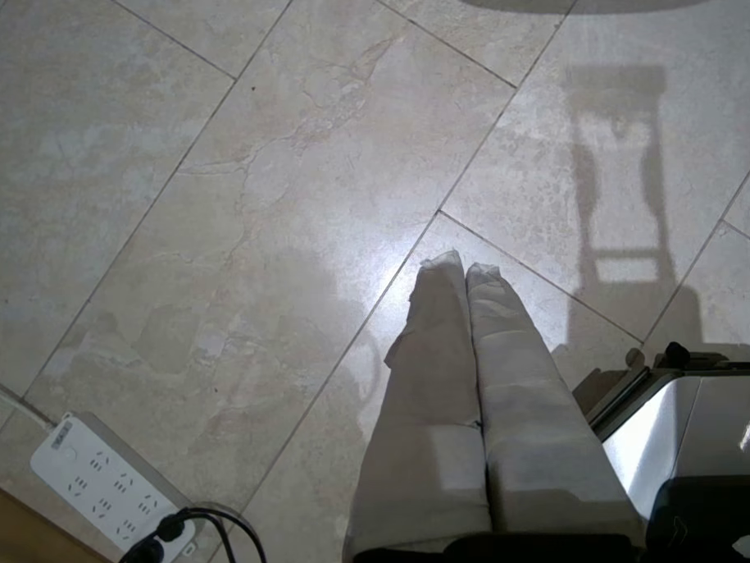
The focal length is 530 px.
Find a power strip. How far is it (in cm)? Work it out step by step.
Pixel: (84, 462)
Opposite edges: (52, 433), (156, 526)
Size in the image = sqrt((156 - 52)^2 + (526 - 433)^2) = 140 px
Actual size: about 18.3 cm
Distance = focal length * actual size / size in the image = 530 * 18.3 / 140 = 69.3 cm
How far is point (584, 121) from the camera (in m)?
0.735
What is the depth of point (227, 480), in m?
0.706
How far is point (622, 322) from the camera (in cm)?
71.9
